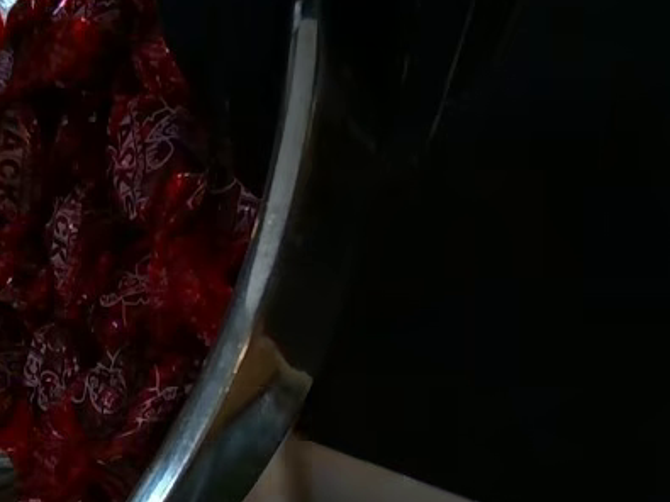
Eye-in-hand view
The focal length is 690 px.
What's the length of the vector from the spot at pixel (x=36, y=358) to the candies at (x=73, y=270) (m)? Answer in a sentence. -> Measured point to point, the spot at pixel (x=36, y=358) and the candies at (x=73, y=270) are 0.019 metres apart.
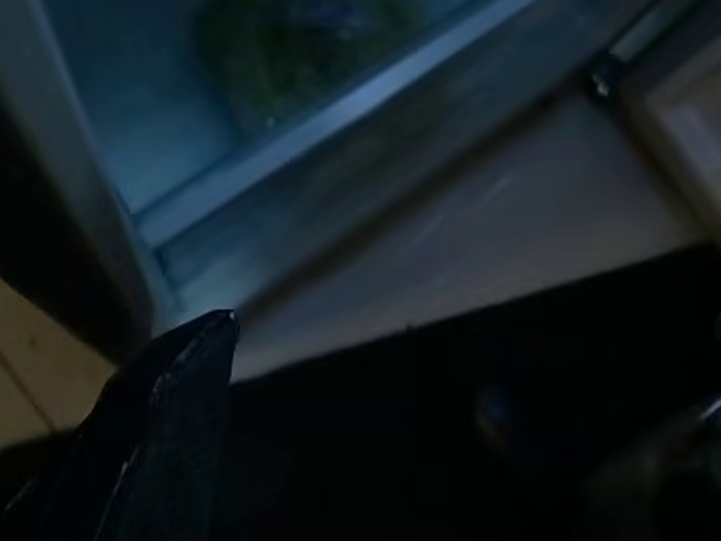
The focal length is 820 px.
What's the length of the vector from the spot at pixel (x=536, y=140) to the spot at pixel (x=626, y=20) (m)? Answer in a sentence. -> Measured point to point, the spot at pixel (x=536, y=140) and the spot at pixel (x=626, y=20) are 0.149 metres apart.
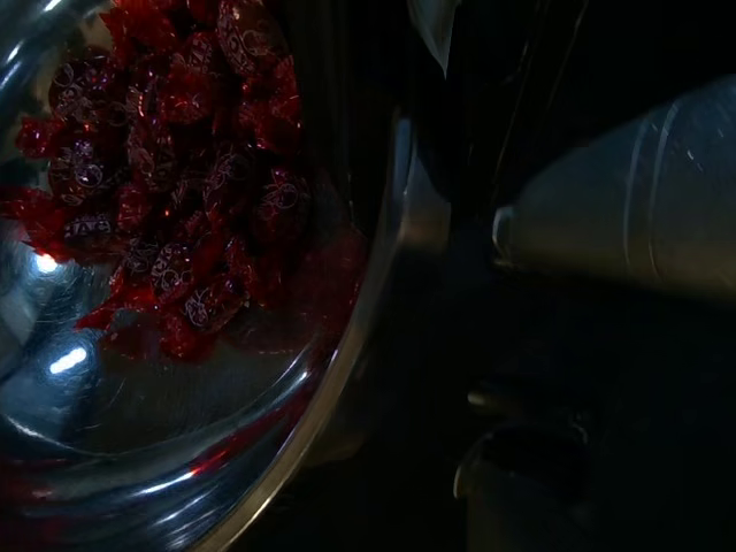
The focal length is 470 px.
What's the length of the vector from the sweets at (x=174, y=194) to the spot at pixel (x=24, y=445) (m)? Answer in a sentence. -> Measured point to point, the sweets at (x=174, y=194) and the spot at pixel (x=24, y=445) are 0.093 metres apart.
